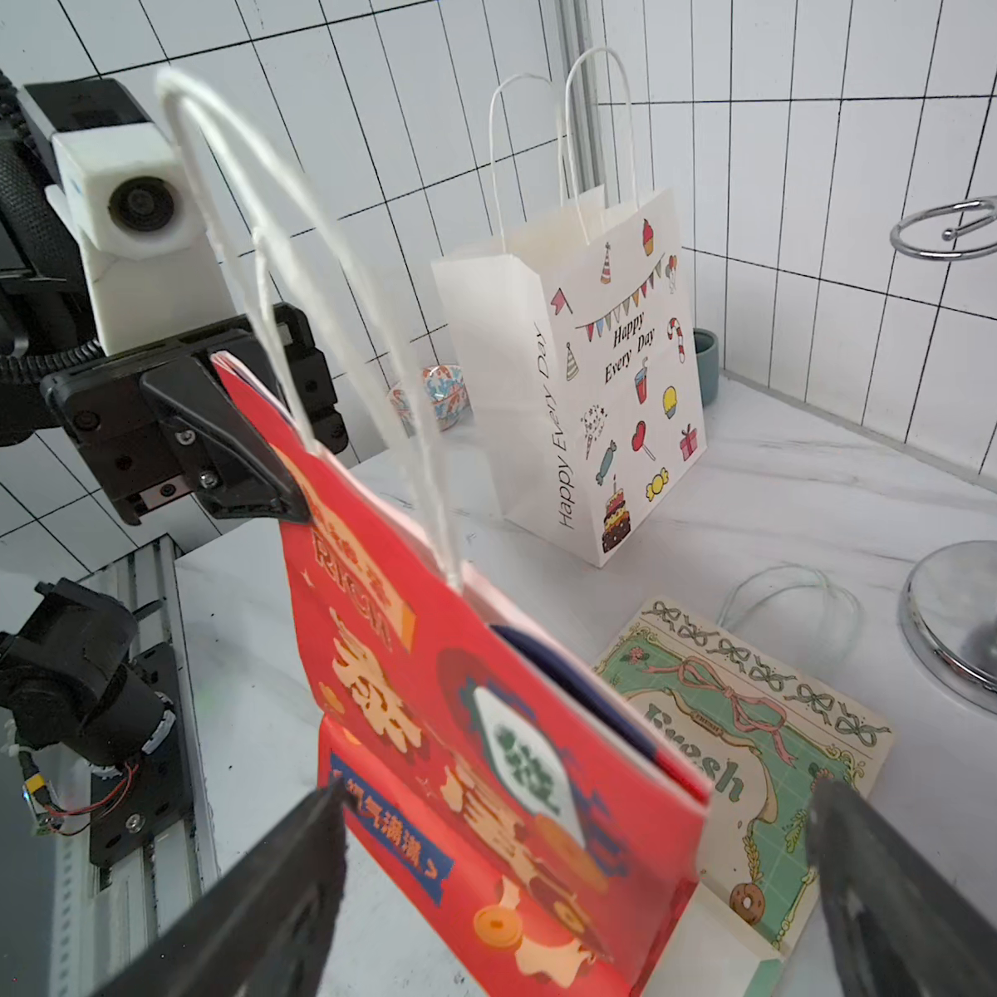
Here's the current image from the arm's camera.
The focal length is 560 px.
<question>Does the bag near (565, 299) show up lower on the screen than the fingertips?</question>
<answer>No</answer>
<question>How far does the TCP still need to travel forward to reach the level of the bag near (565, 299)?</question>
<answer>36.2 cm</answer>
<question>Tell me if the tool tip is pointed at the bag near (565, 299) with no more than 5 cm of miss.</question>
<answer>Yes</answer>
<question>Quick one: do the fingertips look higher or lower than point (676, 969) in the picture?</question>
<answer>Higher</answer>
